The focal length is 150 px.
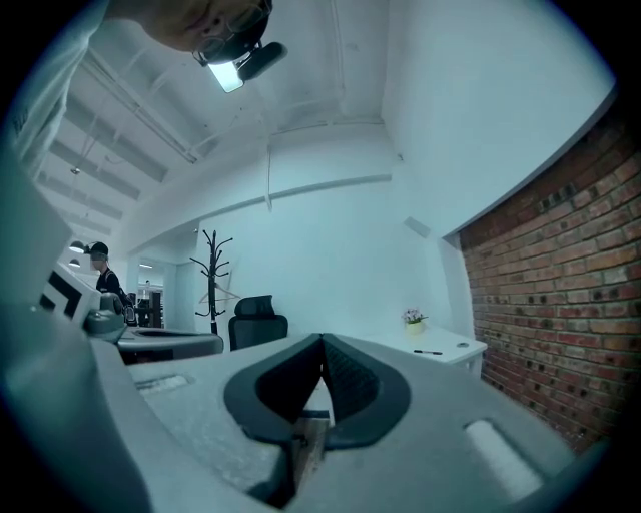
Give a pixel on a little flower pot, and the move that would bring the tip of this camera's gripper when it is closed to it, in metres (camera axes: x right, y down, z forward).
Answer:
(413, 319), offset (0.669, 0.400, 0.842)

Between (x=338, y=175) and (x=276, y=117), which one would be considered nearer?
(x=338, y=175)

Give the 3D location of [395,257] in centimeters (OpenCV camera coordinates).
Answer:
(64.2, 0.6, 124.0)

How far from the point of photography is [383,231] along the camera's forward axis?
1.313m

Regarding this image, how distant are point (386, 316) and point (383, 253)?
1.723 ft

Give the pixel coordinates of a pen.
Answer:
(429, 352)

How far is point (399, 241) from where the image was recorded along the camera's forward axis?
126.6 centimetres

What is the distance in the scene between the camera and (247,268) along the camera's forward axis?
145.4cm

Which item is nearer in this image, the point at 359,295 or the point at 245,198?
the point at 359,295

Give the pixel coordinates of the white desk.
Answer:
[453, 357]

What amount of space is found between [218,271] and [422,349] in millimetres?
1939

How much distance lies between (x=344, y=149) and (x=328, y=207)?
786mm

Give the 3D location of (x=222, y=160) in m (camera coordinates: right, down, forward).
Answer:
(-1.569, -1.525, 1.930)

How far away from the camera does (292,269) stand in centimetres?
136.9

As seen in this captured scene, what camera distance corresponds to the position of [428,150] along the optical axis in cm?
92.6

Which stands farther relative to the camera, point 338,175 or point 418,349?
point 338,175

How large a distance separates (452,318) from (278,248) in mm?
1607

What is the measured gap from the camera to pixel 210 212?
66.29 inches

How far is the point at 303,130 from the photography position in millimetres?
1744

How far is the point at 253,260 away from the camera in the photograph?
1463 millimetres
